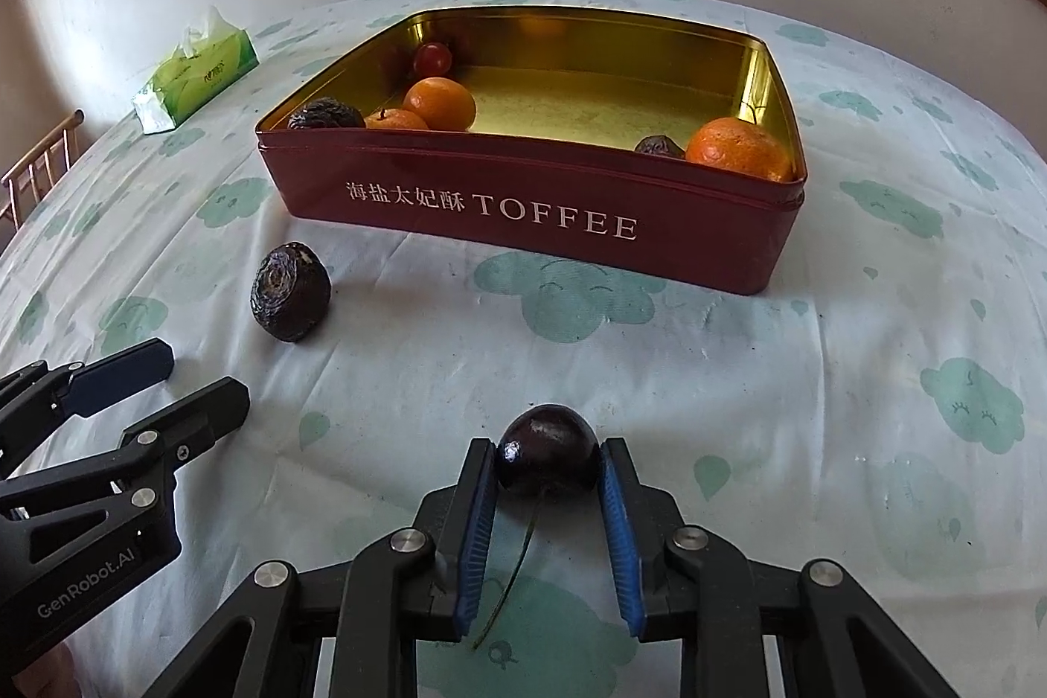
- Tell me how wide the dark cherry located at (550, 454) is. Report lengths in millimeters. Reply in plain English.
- I'd put it at 26 mm.
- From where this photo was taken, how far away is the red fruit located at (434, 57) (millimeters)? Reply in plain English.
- Depth: 268 mm.
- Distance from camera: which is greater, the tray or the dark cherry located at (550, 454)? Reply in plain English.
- I think the tray.
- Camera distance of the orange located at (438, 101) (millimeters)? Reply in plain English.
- That's 208 mm.
